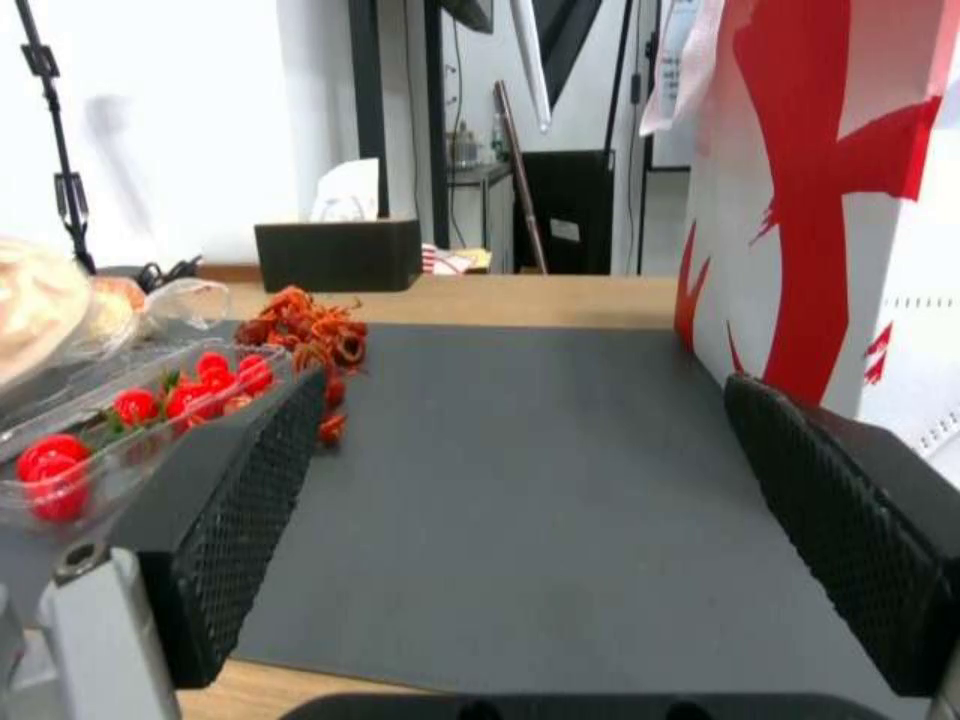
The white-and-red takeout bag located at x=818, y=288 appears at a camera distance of 26.1cm.
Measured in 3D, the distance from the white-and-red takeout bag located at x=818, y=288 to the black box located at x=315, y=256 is 64.8cm.
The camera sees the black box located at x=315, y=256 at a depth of 73.4cm.
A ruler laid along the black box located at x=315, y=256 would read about 24.7cm.
